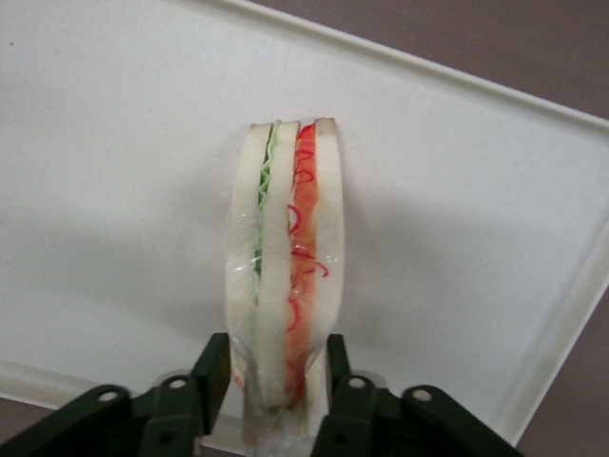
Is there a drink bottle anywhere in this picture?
No, there isn't one.
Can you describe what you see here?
A sandwich in clear wrapping, with white bread and red and green fillings, lies on a white tray. Two black gripper fingers reach in from the bottom, one on each side of its lower end. The tray rests on a brownish surface.
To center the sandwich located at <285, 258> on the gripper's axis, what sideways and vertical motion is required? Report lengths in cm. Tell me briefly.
You'd go 0.3 cm to the right and 4.4 cm up.
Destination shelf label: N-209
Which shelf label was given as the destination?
The destination shelf label is N-209.
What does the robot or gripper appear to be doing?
It appears to be picking up or putting down a wrapped sandwich on a white tray.
